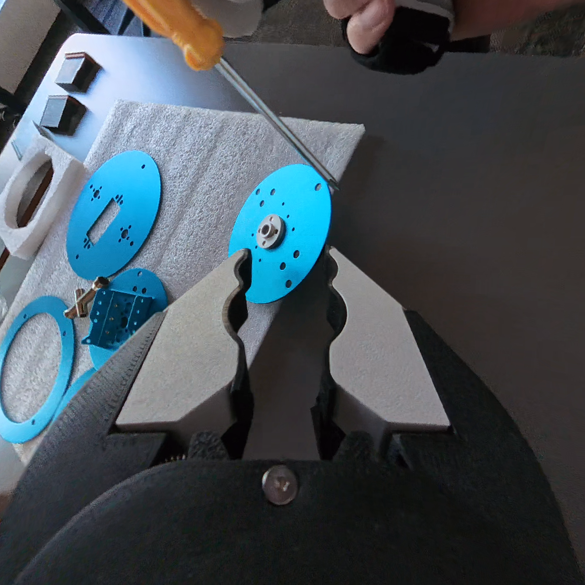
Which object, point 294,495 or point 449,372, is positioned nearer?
point 294,495

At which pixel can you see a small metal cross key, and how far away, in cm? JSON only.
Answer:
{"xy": [83, 300], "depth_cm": 23.4}

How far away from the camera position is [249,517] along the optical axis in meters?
0.048

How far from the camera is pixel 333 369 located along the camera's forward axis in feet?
0.250

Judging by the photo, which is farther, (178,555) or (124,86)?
(124,86)

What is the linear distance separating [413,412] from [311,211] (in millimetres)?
108

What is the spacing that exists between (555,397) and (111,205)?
0.318m

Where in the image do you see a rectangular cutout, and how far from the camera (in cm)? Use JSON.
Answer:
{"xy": [113, 215], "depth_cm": 25.3}

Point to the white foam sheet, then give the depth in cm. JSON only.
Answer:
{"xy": [211, 153], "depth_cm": 21.7}

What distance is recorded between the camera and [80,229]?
0.878ft

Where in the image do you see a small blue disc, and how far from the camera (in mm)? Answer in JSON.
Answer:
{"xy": [291, 207], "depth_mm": 158}

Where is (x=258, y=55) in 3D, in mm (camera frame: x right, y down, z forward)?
(-26, -187, 221)

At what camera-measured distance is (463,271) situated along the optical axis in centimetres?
13.5

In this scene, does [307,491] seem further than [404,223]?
No

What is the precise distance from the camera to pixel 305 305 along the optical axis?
16.3 cm

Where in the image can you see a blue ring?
[31,368]

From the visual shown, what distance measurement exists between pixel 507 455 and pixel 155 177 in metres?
0.266

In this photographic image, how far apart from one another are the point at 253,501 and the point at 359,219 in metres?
0.139

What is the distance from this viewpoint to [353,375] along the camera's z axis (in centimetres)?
7.5

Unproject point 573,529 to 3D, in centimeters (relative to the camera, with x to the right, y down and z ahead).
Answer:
(9.6, 8.0, 10.7)

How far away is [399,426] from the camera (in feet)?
0.212

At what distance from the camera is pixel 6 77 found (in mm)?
2097
